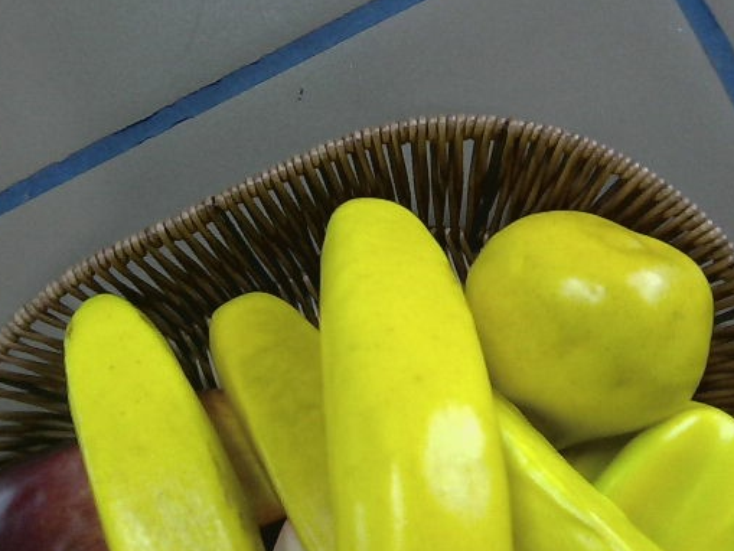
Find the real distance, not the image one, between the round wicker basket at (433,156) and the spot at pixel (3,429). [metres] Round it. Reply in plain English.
About 0.19 meters.
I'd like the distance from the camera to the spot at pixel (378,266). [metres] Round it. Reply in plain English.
The depth is 0.18 meters.
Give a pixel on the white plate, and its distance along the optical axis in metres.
I can't spot any white plate.
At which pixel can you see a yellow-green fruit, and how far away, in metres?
(685,494), 0.20 meters
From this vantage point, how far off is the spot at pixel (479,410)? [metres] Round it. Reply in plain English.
Maybe 0.16 meters.
